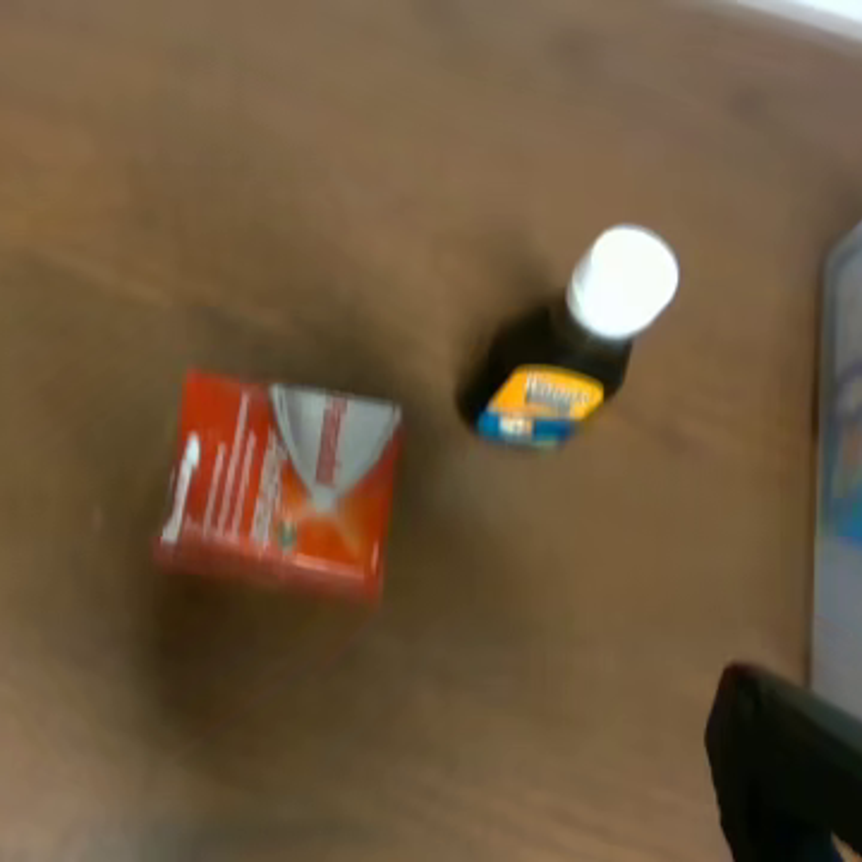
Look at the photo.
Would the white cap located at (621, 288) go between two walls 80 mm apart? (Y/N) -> Y
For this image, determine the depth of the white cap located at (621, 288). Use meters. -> 0.25 m or so.
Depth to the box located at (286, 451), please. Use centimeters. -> Roughly 28 cm from the viewpoint.
